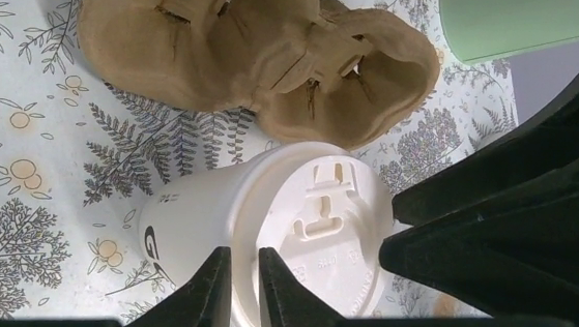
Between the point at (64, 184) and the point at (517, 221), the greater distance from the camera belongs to the point at (64, 184).
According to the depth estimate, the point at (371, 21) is 25 cm from the camera.
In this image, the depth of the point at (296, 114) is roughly 31 cm.
